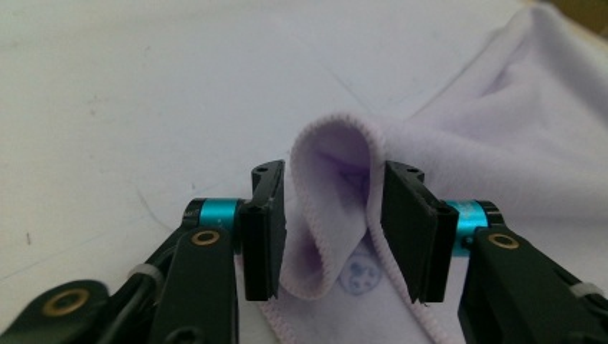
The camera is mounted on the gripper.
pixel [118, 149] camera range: 15.4 centimetres
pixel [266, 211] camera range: 7.3 centimetres
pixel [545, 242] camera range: 16.9 centimetres
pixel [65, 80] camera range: 17.3 centimetres
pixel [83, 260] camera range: 12.3 centimetres
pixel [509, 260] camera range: 6.3 centimetres
